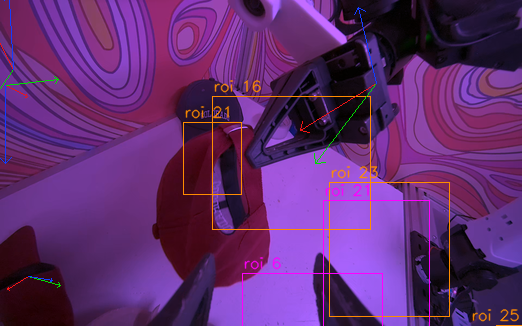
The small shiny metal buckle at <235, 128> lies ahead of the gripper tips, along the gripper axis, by 88 mm.
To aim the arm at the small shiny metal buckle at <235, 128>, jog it 22 mm left and 41 mm up.
